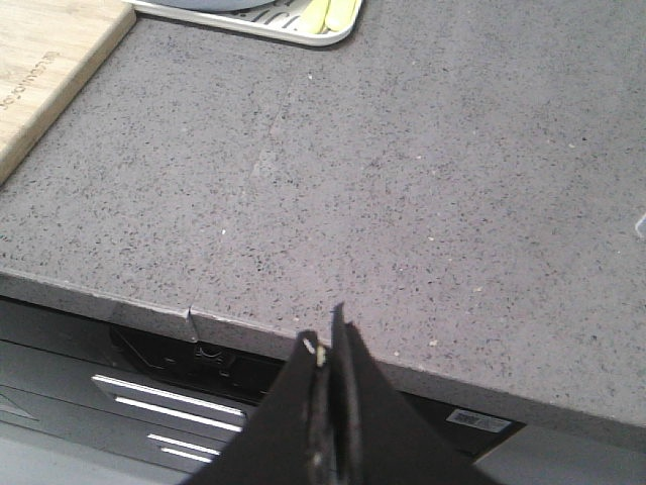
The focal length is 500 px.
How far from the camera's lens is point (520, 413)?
28.3 cm

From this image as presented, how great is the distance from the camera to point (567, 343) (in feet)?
0.94

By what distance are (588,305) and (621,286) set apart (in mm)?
28

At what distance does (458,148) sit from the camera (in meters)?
0.38

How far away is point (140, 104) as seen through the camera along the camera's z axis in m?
0.39

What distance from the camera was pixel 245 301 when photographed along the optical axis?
0.29m

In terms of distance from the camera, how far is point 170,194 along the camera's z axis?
340mm

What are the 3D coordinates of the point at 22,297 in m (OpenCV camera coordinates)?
(-0.191, 0.043, 0.322)

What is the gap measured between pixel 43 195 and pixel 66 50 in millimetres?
141

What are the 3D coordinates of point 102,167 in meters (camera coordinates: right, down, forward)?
(-0.153, -0.045, 0.352)

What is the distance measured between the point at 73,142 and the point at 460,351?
30.3 centimetres

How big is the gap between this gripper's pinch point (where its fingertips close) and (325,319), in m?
0.17

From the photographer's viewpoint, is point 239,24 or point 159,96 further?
point 239,24

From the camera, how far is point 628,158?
0.38 meters

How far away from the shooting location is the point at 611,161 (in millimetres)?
374

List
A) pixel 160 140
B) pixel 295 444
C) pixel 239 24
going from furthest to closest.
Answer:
pixel 239 24 > pixel 160 140 > pixel 295 444

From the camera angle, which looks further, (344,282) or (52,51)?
(52,51)

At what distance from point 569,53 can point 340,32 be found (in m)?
0.21

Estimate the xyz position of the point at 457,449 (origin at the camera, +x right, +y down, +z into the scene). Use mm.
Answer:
(108, 172, 394)

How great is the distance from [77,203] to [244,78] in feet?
0.55

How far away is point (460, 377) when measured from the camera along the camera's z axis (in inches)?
10.71

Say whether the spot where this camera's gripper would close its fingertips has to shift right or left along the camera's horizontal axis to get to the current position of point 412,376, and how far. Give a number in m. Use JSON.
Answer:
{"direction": "right", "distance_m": 0.049}

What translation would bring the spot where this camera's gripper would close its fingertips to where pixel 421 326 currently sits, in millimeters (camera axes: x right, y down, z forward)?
(56, 24, 172)

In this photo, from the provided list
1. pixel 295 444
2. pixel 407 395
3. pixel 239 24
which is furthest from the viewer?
pixel 239 24

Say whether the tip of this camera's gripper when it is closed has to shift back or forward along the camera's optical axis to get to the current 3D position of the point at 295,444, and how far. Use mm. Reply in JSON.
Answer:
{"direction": "back", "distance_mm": 47}

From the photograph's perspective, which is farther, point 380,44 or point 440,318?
point 380,44

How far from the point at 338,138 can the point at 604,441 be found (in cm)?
25.6
